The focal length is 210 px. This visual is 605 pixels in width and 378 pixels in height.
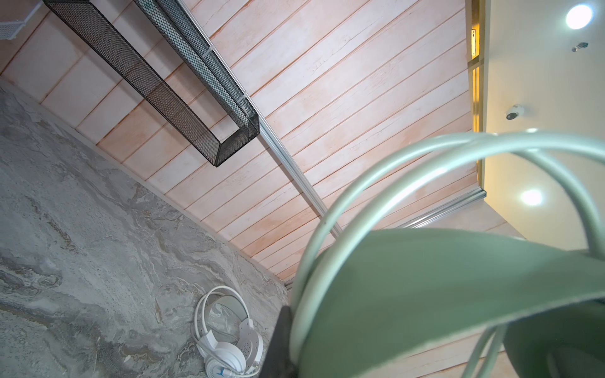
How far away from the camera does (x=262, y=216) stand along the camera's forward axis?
0.816 metres

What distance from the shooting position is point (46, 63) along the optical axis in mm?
451

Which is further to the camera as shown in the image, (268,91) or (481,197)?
(481,197)

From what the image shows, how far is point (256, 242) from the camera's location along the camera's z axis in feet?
2.916

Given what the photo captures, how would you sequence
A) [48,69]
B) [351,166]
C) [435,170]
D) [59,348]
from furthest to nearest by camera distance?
[351,166], [48,69], [59,348], [435,170]

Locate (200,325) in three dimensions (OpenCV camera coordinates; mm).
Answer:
(-252, 322, 558)

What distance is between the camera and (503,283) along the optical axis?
0.197 ft

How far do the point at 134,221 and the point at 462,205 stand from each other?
3.753 feet

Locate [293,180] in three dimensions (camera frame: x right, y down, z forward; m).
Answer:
(-0.009, -0.045, 0.746)

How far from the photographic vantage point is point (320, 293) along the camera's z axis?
2.61 inches

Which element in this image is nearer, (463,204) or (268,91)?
(268,91)

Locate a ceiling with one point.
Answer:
(539, 82)

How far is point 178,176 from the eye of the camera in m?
0.658

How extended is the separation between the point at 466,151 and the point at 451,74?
0.752 metres

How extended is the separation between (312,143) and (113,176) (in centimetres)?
54.6

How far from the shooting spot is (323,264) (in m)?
0.068

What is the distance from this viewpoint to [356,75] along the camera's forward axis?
22.71 inches

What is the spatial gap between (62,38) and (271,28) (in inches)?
16.95
